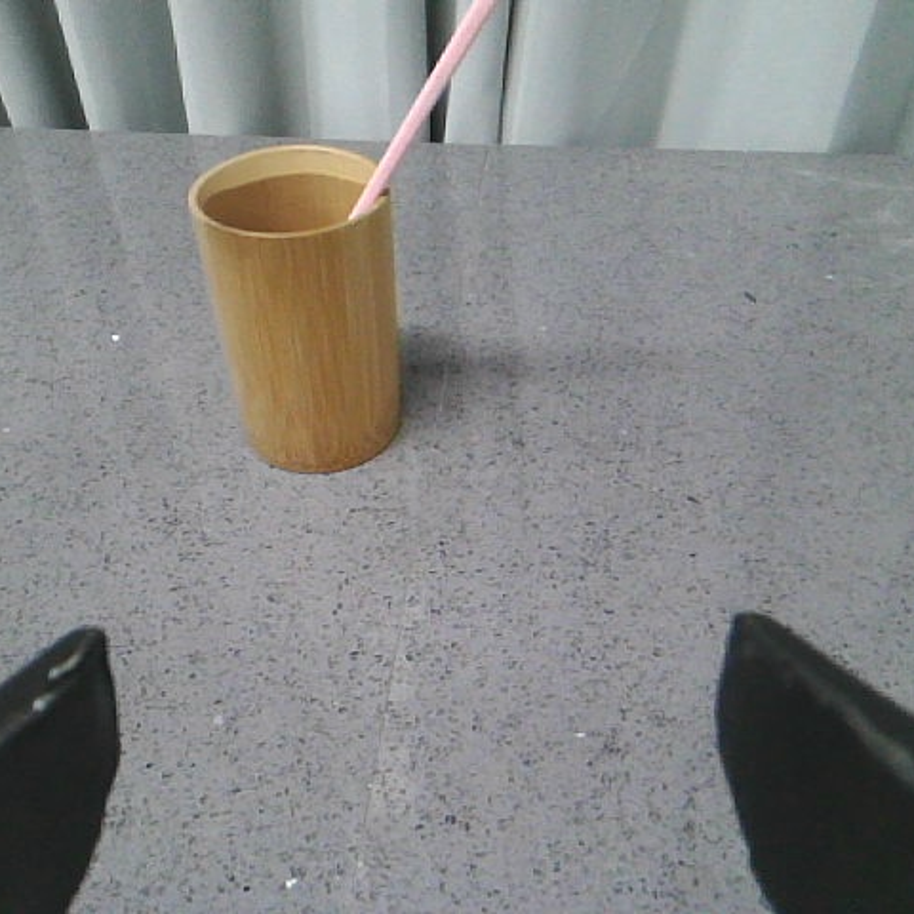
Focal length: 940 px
Prompt: How wide does the hand have to open to take the tan bamboo cylinder in cm? Number only.
Response: 7.5

Prompt: What is the depth value of the thin pale pink chopstick in cm? Number only.
Response: 35.2

Prompt: How long is the tan bamboo cylinder at its longest point in cm? Number only.
Response: 14.6

Prompt: I'd like the distance from the camera to the tan bamboo cylinder. (in cm) Number only.
Response: 37.5

